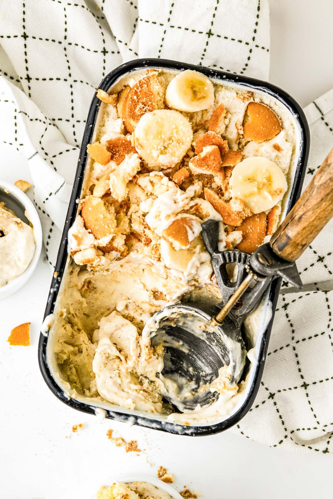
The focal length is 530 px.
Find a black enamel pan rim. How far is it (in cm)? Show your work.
Position in the image: (74, 208)
Opposite edges: (137, 424), (203, 68)
Size in pixels = √((203 − 137)² + (424 − 68)²) = 362 px
True size ≈ 19.1 cm
Distance = focal length × true size / size in pixels = 530 × 19.1 / 362 = 28.0 cm
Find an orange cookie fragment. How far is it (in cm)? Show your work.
Position in the image: (140, 100)
Opposite edges: (123, 119), (159, 81)
Size in pixels = √((159 − 123)² + (119 − 81)²) = 52 px
True size ≈ 2.8 cm
Distance = focal length × true size / size in pixels = 530 × 2.8 / 52 = 28.5 cm
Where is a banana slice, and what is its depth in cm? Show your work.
Position in the image: (163, 137)
Opposite edges: (143, 158), (183, 116)
Size in pixels = √((183 − 143)² + (158 − 116)²) = 58 px
True size ≈ 3.1 cm
Distance = focal length × true size / size in pixels = 530 × 3.1 / 58 = 28.3 cm
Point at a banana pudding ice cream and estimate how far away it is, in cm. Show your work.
Position in the image: (159, 226)
Opposite edges: (95, 403), (219, 81)
Size in pixels = √((219 − 95)² + (403 − 81)²) = 345 px
True size ≈ 18.6 cm
Distance = focal length × true size / size in pixels = 530 × 18.6 / 345 = 28.6 cm
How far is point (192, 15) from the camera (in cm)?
32.0
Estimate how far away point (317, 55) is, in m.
0.35
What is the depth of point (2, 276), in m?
0.32
